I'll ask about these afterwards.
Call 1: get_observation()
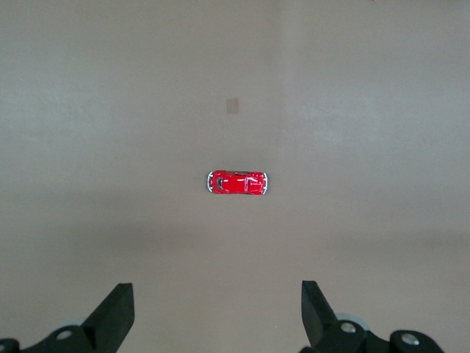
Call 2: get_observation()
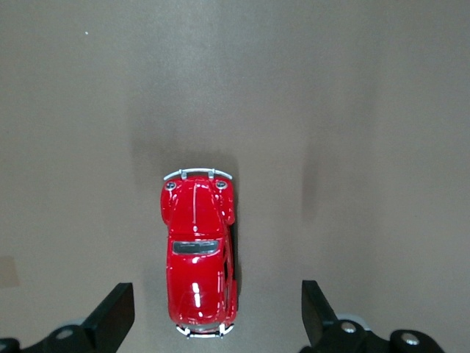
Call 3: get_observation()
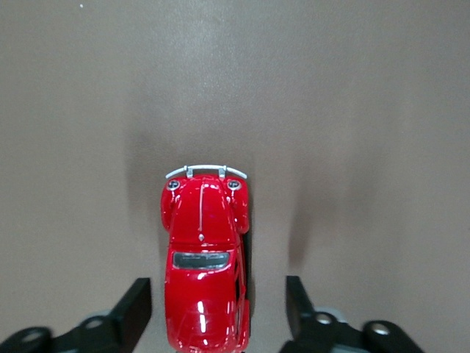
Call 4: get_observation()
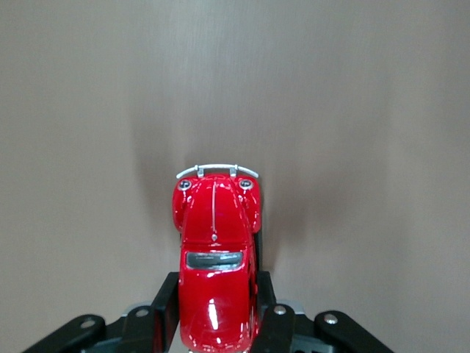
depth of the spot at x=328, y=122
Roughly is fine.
approximately 152 millimetres
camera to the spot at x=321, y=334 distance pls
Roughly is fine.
approximately 103 millimetres
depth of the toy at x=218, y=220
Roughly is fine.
approximately 136 millimetres
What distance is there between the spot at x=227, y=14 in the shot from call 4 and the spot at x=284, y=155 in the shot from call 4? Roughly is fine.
approximately 79 millimetres
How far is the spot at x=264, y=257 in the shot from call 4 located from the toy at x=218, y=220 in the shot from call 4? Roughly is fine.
approximately 46 millimetres
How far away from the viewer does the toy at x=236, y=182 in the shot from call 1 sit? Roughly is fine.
approximately 546 millimetres
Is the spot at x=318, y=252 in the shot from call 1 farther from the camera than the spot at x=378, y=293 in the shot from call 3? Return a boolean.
true
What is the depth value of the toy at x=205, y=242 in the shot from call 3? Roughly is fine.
approximately 135 millimetres
